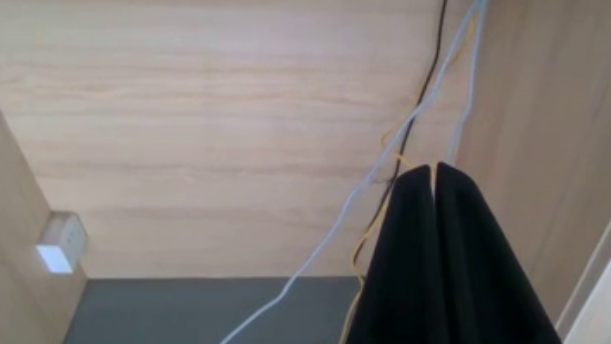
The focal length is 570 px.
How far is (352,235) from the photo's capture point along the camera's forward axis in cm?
111.2

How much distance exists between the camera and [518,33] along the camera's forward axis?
63.7 cm

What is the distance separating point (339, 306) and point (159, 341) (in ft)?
1.12

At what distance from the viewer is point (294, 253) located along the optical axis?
3.804 feet

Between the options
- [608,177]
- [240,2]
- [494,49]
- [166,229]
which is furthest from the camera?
[166,229]

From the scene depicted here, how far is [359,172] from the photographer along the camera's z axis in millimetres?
999

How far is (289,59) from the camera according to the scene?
2.844 ft

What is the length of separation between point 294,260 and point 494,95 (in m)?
0.59

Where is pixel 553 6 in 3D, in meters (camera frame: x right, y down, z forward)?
(0.236, -0.158, 0.540)

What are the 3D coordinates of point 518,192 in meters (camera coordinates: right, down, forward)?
(0.232, 0.024, 0.612)

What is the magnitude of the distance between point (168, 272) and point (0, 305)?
0.32m

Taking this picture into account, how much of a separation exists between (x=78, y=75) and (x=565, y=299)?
0.74 meters

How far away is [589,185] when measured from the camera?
0.44 meters

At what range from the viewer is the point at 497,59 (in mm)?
709

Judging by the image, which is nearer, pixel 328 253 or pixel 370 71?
pixel 370 71

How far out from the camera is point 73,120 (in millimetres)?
971

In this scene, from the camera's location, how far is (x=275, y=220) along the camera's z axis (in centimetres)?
109.8

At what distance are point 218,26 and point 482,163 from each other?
40.9 centimetres

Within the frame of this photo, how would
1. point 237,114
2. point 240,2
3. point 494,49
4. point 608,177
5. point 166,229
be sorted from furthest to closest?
point 166,229, point 237,114, point 240,2, point 494,49, point 608,177

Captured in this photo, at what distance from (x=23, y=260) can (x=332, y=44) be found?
0.62 m

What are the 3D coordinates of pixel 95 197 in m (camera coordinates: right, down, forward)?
(-0.361, 0.050, 1.083)

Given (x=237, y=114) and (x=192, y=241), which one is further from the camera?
(x=192, y=241)
